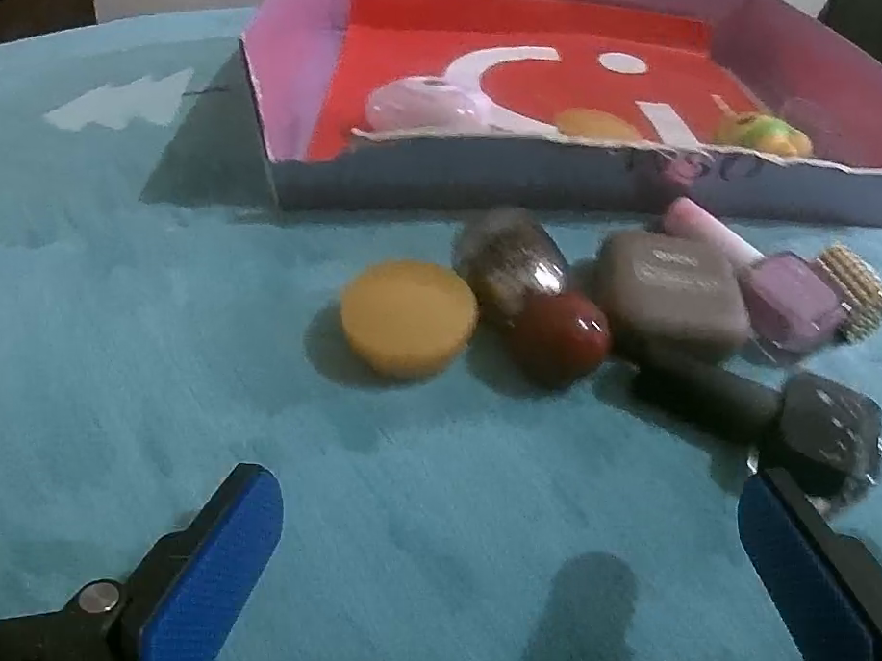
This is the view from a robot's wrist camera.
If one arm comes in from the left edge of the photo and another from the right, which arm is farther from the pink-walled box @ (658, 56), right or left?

Left.

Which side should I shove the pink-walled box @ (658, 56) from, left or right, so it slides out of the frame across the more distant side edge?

Right.

